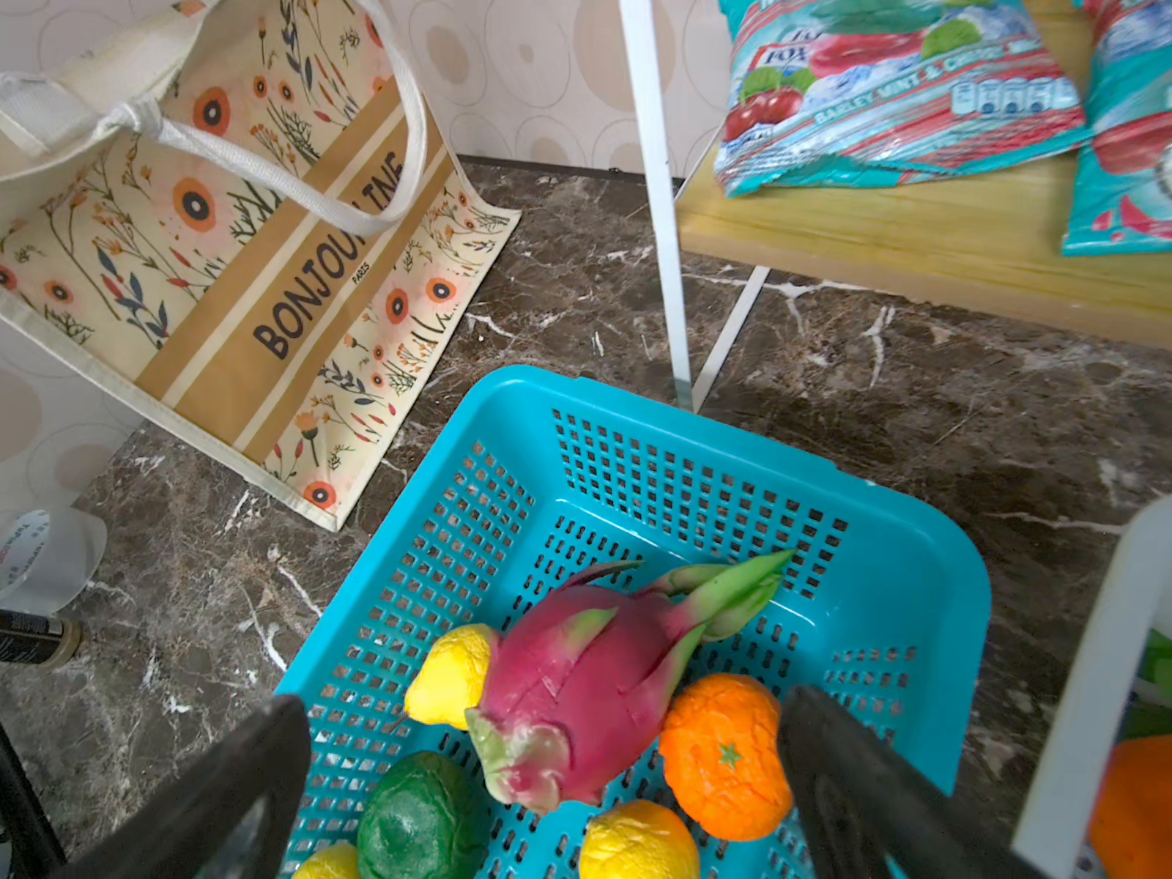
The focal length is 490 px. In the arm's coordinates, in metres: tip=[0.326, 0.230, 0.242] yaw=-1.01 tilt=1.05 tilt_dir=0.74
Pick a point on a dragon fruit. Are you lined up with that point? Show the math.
Dragon fruit: at (576, 685)
Going straight down, the gripper lands at: (645, 744)
Error right in the image ≈ -0.027 m
Error up in the image ≈ 0.021 m
Image right, in the arm's axes = (cos(yaw), sin(yaw)) = (cos(-1.01), sin(-1.01)) = (0.532, -0.847)
Image up, in the arm's axes = (-sin(yaw), cos(yaw)) = (0.847, 0.532)
Move = error right · image right + error up · image up = -0.027 · (0.532, -0.847) + 0.021 · (0.847, 0.532) = (0.003, 0.034) m
Goal = tip + move = (0.326, 0.230) + (0.003, 0.034) = (0.329, 0.264) m
Distance to move = √(0.003² + 0.034²) = 0.034 m
Lined up (within 0.02 m)? 0.034 ≥ 0.02, so no
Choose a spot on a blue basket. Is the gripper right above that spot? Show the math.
Blue basket: at (682, 456)
Going straight down, the gripper lands at: (645, 744)
Error right in the image ≈ 0.036 m
Error up in the image ≈ 0.121 m
Image right, in the arm's axes = (cos(yaw), sin(yaw)) = (cos(-1.01), sin(-1.01)) = (0.532, -0.847)
Image up, in the arm's axes = (-sin(yaw), cos(yaw)) = (0.847, 0.532)
Move = error right · image right + error up · image up = 0.036 · (0.532, -0.847) + 0.121 · (0.847, 0.532) = (0.122, 0.034) m
Goal = tip + move = (0.326, 0.230) + (0.122, 0.034) = (0.448, 0.264) m
Distance to move = √(0.122² + 0.034²) = 0.127 m
Lined up (within 0.02 m)? 0.127 ≥ 0.02, so no
